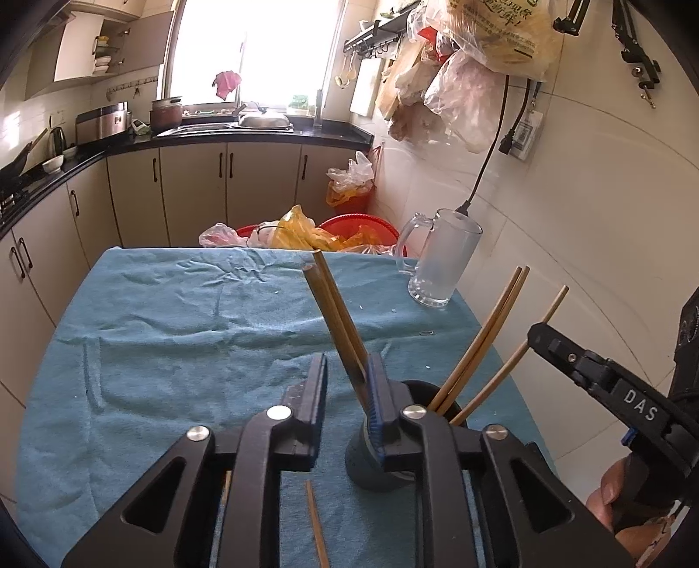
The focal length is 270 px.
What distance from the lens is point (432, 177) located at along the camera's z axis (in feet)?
2.436

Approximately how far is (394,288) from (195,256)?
0.354 metres

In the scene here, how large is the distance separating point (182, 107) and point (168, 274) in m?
1.717

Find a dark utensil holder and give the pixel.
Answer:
(373,461)

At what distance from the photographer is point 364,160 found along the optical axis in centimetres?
103.7

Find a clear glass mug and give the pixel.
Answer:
(441,257)

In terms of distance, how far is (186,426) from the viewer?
0.694 feet

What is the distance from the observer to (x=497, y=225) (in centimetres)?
51.6

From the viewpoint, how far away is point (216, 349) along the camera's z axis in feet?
0.956

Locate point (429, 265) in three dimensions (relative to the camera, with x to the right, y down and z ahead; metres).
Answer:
(0.130, -0.041, 0.410)

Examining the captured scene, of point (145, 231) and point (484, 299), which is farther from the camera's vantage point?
point (145, 231)

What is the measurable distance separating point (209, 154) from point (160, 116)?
1.906 feet

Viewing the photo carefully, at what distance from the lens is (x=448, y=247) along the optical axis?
380mm

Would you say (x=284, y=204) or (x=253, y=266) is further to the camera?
(x=284, y=204)

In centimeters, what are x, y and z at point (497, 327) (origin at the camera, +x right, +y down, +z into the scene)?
(11.3, 2.7, 17.9)

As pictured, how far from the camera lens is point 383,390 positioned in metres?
0.092

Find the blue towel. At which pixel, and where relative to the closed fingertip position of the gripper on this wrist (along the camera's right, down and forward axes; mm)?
(175, 328), offset (-224, 14, 166)

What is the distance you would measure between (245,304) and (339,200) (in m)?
0.898

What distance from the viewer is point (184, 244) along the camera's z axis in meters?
1.320

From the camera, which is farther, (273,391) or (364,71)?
(364,71)
